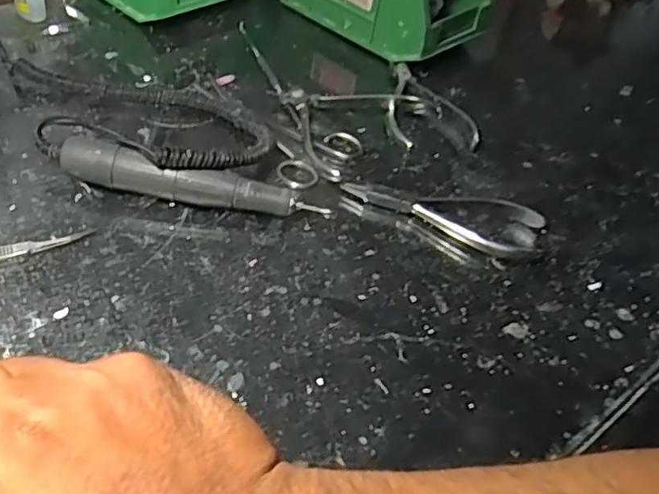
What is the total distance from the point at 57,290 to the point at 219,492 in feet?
0.631

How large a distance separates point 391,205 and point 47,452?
293mm

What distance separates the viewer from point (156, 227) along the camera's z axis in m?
0.370

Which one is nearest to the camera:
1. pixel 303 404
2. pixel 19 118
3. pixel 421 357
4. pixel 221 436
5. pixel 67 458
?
pixel 67 458

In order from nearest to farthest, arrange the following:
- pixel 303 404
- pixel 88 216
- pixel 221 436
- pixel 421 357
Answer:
pixel 221 436, pixel 303 404, pixel 421 357, pixel 88 216

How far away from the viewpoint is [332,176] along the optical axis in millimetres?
414

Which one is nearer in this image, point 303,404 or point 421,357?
point 303,404

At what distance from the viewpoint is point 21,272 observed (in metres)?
0.326

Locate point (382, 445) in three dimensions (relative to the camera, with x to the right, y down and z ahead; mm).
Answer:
(23, 91, 294)

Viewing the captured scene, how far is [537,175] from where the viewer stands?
0.469 meters

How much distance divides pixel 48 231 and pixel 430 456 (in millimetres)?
242

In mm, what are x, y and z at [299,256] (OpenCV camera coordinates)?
(-19, 6, 373)

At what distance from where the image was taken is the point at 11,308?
1.012 feet

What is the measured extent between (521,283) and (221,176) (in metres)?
0.187

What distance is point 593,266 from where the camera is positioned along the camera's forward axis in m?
0.403

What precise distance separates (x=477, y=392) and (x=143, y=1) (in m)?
0.425

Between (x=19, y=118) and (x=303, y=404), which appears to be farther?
(x=19, y=118)

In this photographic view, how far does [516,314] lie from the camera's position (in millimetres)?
366

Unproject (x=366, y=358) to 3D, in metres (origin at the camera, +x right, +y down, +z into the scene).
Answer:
(0.018, 0.057, 0.327)

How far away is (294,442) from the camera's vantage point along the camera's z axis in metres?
0.286

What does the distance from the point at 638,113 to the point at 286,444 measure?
42.7 cm

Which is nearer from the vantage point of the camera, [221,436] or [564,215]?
[221,436]

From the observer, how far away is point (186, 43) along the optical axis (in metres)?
0.544
